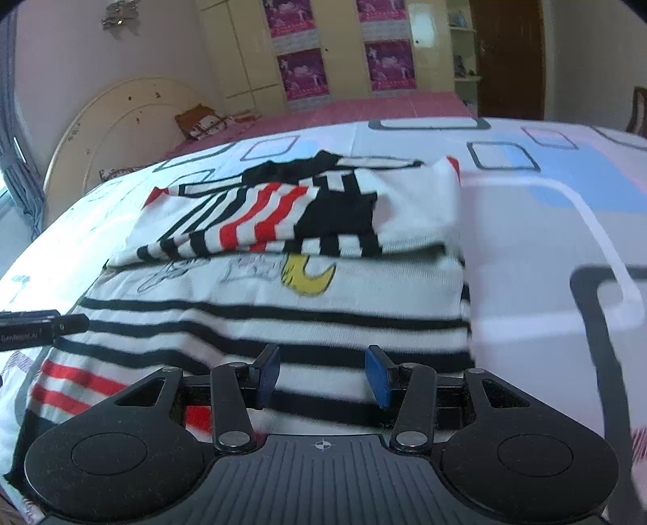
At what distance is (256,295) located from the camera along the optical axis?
0.858 ft

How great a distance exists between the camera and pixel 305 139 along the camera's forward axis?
571 mm

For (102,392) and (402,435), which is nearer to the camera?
(402,435)

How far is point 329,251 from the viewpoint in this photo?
11.04 inches

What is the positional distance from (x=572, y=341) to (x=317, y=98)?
2759mm

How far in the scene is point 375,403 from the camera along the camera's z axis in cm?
16.9

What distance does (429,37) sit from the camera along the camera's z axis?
5.904 ft

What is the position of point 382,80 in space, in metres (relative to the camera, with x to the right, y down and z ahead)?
(0.509, -1.711, 2.155)

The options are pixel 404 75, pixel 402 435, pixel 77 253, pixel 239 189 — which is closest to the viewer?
pixel 402 435

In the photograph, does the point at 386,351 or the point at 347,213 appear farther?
the point at 347,213

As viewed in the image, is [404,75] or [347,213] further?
[404,75]

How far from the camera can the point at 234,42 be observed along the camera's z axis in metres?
1.99

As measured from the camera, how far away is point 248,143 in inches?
25.46

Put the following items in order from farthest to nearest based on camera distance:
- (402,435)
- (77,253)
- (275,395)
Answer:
(77,253)
(275,395)
(402,435)

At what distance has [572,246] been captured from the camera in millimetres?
226

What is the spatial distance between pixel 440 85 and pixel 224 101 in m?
1.99

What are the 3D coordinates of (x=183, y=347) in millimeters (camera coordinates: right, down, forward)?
(-106, 52, 207)

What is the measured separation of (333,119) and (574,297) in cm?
158.6

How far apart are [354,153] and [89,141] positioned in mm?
1518

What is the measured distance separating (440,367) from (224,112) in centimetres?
295.1

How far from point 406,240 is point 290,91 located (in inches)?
105.48

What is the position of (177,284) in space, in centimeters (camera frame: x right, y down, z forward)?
(-15.4, 0.6, 29.4)

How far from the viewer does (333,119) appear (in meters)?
1.49
